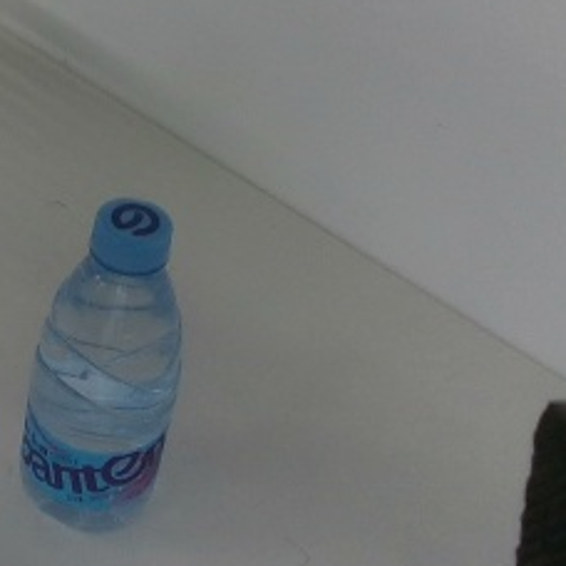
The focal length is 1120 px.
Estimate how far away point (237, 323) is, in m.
0.654
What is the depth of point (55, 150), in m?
0.765
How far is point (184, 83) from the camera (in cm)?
75.1
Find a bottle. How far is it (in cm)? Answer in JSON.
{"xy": [103, 386], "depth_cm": 45.0}
